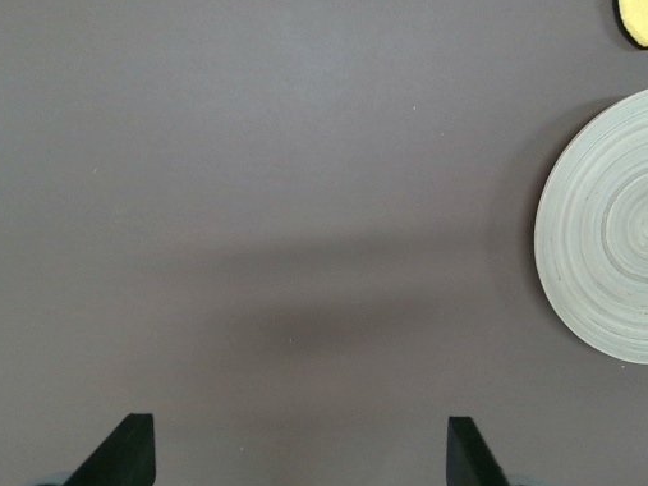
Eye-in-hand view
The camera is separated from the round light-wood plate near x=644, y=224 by 20.4 inches.
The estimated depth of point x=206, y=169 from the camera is 20.7 inches.
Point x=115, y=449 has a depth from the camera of 5.0 inches.
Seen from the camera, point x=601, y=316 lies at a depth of 20.9 inches.
